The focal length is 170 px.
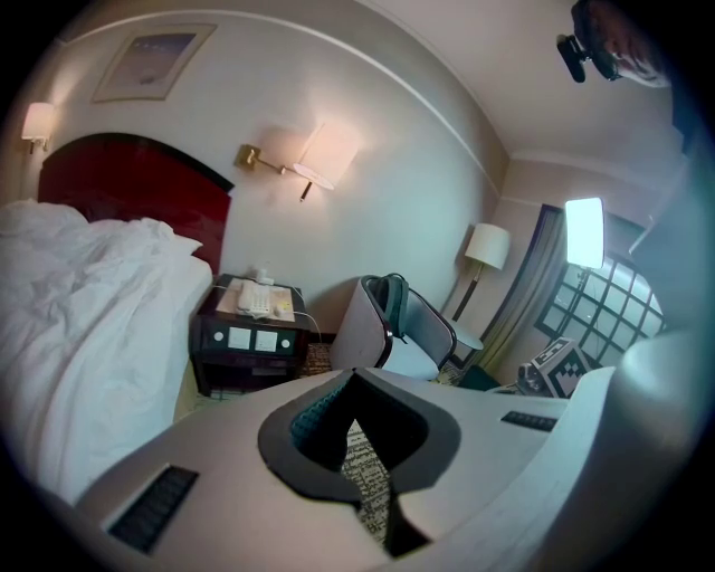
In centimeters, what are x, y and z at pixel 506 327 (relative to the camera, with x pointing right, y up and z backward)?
(173.0, -52.6, -149.9)

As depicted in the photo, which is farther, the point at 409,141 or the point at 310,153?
the point at 409,141

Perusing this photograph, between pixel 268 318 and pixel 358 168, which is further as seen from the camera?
pixel 358 168

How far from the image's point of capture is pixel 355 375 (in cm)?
9.6

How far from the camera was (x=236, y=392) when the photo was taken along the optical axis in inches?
29.05

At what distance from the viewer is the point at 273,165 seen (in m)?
0.78

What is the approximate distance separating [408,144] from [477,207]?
115.5cm

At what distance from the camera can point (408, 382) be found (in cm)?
8.2

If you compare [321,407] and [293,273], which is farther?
[293,273]

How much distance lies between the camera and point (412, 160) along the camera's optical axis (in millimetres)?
1072

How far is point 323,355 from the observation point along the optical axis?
1321mm

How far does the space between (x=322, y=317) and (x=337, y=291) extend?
0.27 meters

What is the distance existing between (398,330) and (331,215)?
0.94 metres

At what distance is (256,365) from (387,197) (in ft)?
4.24

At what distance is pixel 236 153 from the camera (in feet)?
2.19

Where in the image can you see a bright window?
(609, 297)

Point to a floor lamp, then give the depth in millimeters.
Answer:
[485, 247], 1408 millimeters

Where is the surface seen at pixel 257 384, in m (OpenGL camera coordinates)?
(-0.515, -0.554, -0.751)

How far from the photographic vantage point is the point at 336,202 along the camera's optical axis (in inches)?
39.84
